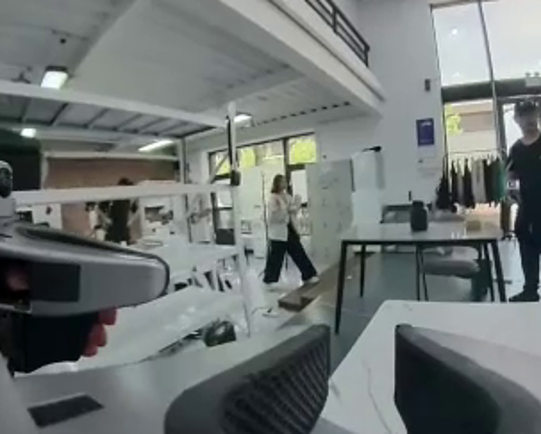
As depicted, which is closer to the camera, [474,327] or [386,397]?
[386,397]

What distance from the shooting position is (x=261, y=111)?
491.9 centimetres

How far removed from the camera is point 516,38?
2687 mm

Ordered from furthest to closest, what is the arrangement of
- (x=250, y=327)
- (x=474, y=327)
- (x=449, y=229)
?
(x=250, y=327)
(x=449, y=229)
(x=474, y=327)

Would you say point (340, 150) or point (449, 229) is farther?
point (340, 150)

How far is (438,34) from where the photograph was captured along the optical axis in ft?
11.709

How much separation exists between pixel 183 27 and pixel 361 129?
11.035 feet

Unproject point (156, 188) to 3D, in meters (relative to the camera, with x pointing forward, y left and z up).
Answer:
(1.552, 0.642, 0.149)

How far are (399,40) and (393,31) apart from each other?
8.98 inches

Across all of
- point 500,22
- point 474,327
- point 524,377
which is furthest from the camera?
point 500,22

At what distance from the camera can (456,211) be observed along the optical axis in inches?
140.98

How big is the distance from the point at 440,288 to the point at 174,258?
7.947 feet

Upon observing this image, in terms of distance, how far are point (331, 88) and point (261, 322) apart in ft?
9.624

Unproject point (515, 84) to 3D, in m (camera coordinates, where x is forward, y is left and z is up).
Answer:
(2.862, -3.850, 2.192)

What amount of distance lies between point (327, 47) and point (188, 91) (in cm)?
217.4

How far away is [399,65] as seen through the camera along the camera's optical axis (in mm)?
3940

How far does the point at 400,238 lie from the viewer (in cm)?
160.8

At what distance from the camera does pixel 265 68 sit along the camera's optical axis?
322.0 cm

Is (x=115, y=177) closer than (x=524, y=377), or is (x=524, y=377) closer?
(x=524, y=377)

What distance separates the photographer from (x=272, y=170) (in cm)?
608.1

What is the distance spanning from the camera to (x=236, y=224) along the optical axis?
195.0 centimetres

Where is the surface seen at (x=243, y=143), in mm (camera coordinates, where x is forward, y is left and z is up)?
(6287, 659, 1665)

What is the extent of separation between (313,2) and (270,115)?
2.449 m
